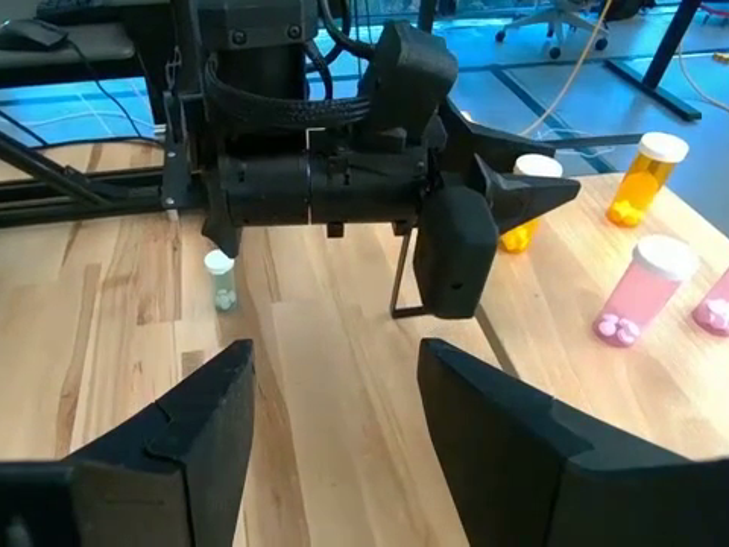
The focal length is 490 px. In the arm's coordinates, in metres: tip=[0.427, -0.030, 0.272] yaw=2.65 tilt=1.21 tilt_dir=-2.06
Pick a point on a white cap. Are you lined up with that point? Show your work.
White cap: at (664, 146)
Where the gripper would land if it went straight down: below the image
Gap right in the image ~ 0.221 m
Gap up in the image ~ 0.218 m
Image right, in the arm's axes = (cos(yaw), sin(yaw)) = (cos(2.65), sin(2.65)) = (-0.882, 0.472)
Image up, in the arm's axes = (-sin(yaw), cos(yaw)) = (-0.472, -0.882)
Move = gap right * image right + gap up * image up = 0.221 * (-0.882, 0.472) + 0.218 * (-0.472, -0.882) = (-0.298, -0.088) m
Goal = tip + move = (0.427, -0.030) + (-0.298, -0.088) = (0.129, -0.118) m
Length of the move = sqrt((-0.298)**2 + (-0.088)**2) = 0.311 m
Lined up (within 0.02 m)? 0.311 >= 0.02, so no
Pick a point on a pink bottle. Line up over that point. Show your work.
Pink bottle: at (661, 268)
Where the gripper would land if it went straight down: below the image
Gap right in the image ~ 0.164 m
Gap up in the image ~ 0.109 m
Image right, in the arm's axes = (cos(yaw), sin(yaw)) = (cos(2.65), sin(2.65)) = (-0.882, 0.472)
Image up, in the arm's axes = (-sin(yaw), cos(yaw)) = (-0.472, -0.882)
Move = gap right * image right + gap up * image up = 0.164 * (-0.882, 0.472) + 0.109 * (-0.472, -0.882) = (-0.196, -0.019) m
Goal = tip + move = (0.427, -0.030) + (-0.196, -0.019) = (0.231, -0.049) m
Length of the move = sqrt((-0.196)**2 + (-0.019)**2) = 0.197 m
Lined up before the move (within 0.02 m)? 0.197 >= 0.02, so no
